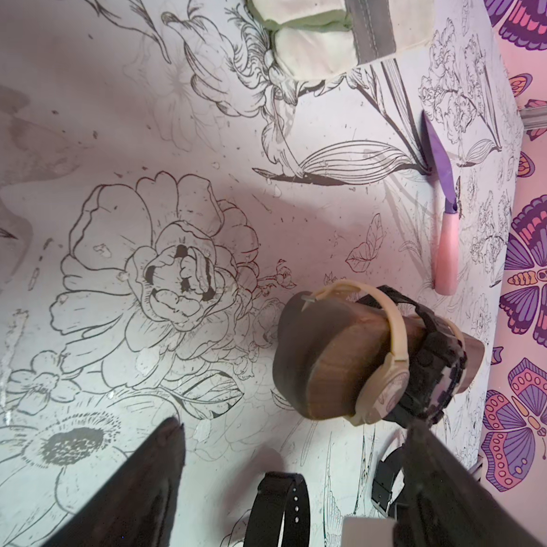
(1) How far is the brown wooden stand located at [329, 367] from my fingertips? Use millimeters. Roughly is fine. Just the number.
Solution: 36
(2) lateral offset of the beige watch located at [385, 371] from the gripper fingers? Use millimeters. Roughly is fine. Just the number. Use signs: + is left.
Solution: -41
